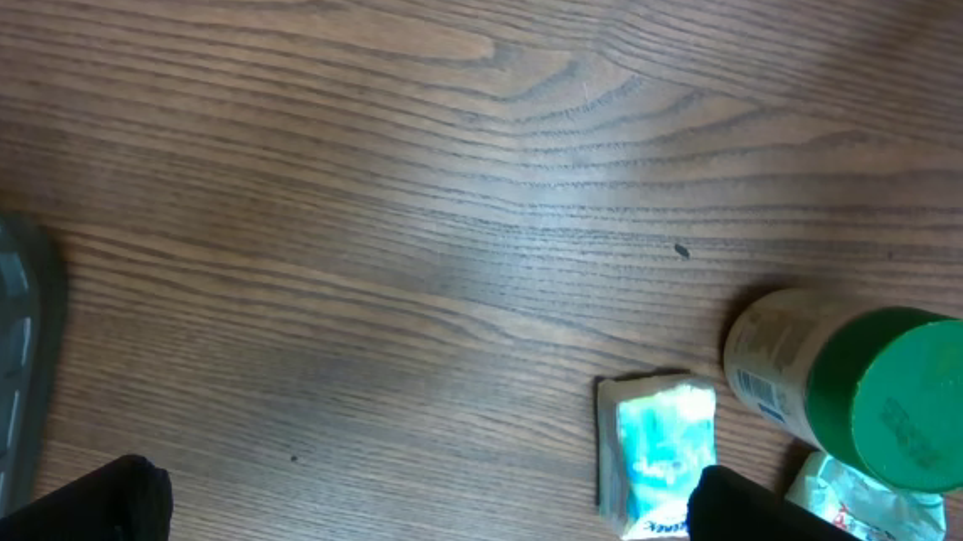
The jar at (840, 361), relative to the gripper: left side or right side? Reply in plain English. The jar at (840, 361) is positioned to the gripper's right.
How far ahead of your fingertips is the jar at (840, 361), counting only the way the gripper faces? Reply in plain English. Counting only the direction the gripper points, the jar at (840, 361) is ahead of the jaw tips by 0.099 metres.
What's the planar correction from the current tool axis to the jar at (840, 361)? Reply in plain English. To line the gripper up with the jar at (840, 361) in its own frame, it should move 0.154 metres to the right and 0.038 metres down.
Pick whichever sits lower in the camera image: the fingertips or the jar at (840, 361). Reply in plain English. The fingertips are lower in the camera image.
